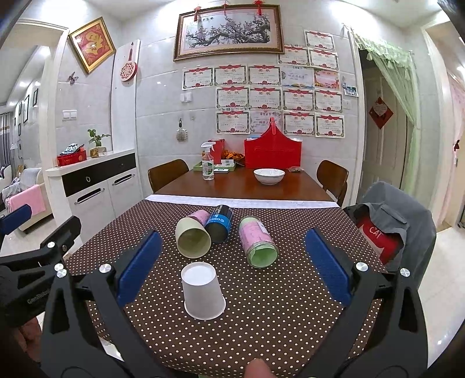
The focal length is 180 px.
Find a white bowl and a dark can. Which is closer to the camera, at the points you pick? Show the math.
White bowl: pixel (267, 176), depth ≈ 88.8 cm
Dark can: pixel (218, 225), depth ≈ 43.7 cm
Depths: 43.7 < 88.8
Answer: dark can
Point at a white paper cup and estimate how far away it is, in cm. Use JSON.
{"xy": [204, 299], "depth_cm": 21.8}
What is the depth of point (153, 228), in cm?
50.5
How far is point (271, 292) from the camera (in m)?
0.28
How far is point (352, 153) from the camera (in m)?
1.34
